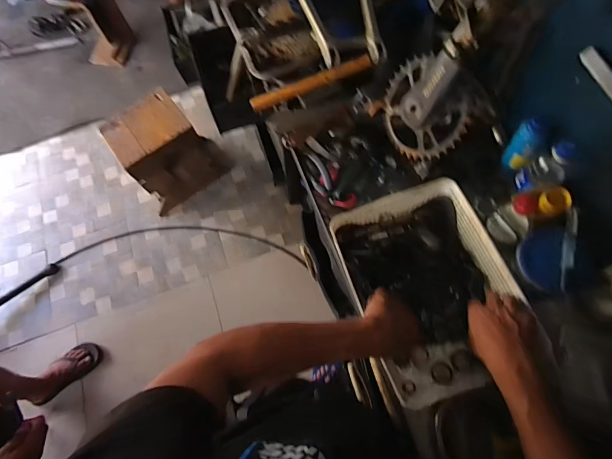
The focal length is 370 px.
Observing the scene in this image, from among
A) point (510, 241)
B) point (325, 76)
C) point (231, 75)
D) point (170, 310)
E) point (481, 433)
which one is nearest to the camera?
point (481, 433)

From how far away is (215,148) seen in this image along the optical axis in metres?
1.851

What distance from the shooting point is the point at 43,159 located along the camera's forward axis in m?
1.894

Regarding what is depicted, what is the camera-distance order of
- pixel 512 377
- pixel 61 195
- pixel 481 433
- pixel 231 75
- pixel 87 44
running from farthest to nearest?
pixel 87 44 > pixel 61 195 > pixel 231 75 > pixel 481 433 > pixel 512 377

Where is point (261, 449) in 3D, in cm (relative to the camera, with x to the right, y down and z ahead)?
(-3.6, 17.9, 30.0)

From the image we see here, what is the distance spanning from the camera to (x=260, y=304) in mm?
1614

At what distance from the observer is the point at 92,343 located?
1.531 m

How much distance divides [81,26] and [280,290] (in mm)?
1985

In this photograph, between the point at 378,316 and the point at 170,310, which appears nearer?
the point at 378,316

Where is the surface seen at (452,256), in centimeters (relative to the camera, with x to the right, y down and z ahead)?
(26.9, 5.0, 67.8)

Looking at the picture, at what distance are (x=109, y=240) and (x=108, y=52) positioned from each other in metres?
1.081

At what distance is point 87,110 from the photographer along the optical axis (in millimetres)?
2058

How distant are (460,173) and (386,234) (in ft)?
0.649

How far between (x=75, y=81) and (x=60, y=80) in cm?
8.4

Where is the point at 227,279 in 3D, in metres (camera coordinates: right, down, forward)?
(-0.348, 0.223, 1.632)

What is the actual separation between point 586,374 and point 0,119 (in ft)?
8.827

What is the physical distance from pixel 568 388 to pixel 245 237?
130.1cm

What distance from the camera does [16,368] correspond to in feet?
4.888

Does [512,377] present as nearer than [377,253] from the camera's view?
Yes

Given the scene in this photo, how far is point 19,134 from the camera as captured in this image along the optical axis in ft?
6.587

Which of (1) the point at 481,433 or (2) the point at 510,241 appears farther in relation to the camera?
(2) the point at 510,241

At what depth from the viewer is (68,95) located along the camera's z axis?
207.5 cm

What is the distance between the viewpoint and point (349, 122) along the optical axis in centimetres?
74.0
